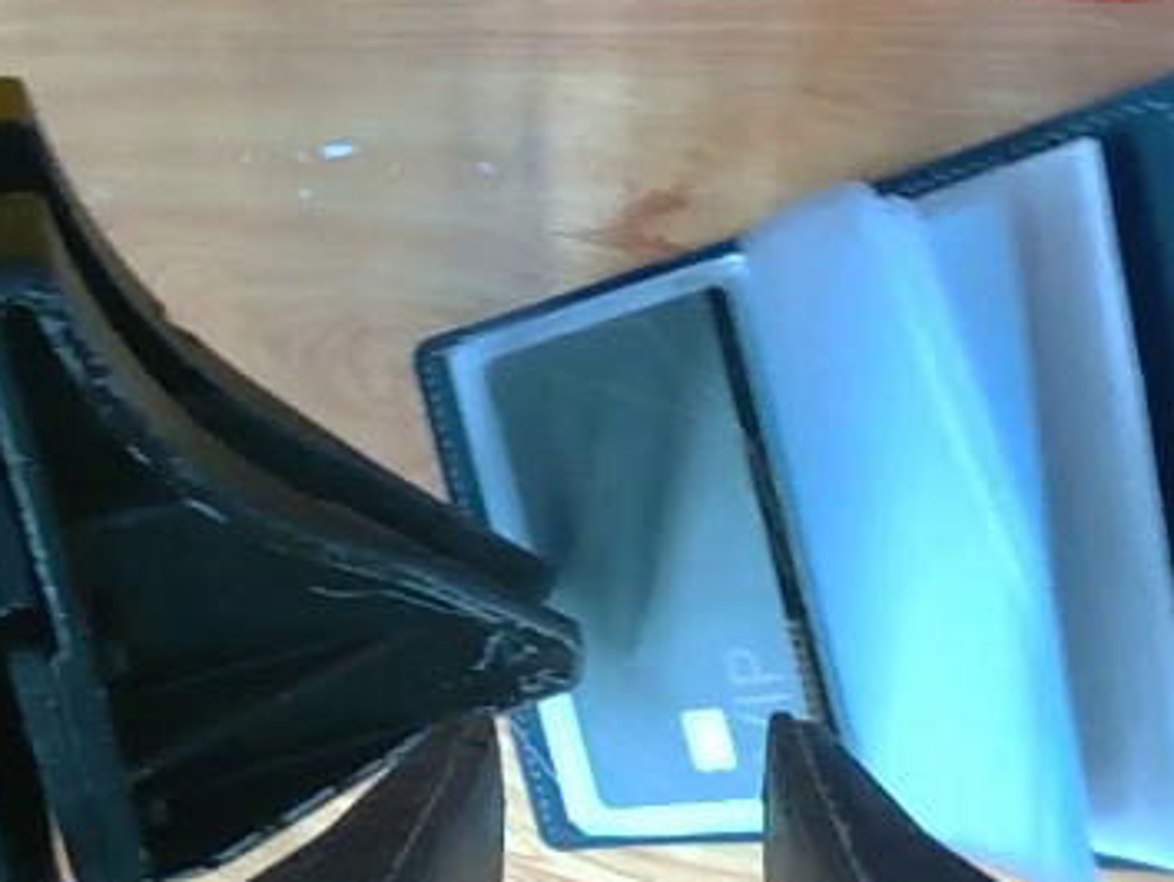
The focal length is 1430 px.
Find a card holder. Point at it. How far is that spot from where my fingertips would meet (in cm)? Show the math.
Where the fingertips would meet: pixel (571, 751), depth ≈ 14.9 cm
Card holder: pixel (903, 462), depth ≈ 19.4 cm
Forward = object depth − fingertip depth = 19.4 − 14.9 = 4.5 cm
Right of the fingertips ≈ 4.3 cm
Down from the fingertips ≈ -3.4 cm
Total distance = √(forward² + right² + down²) = √(4.5² + 4.3² + (-3.4)²) = 7.1 cm
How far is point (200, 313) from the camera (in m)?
0.32
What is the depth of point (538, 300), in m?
0.26
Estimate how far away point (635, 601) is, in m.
0.25
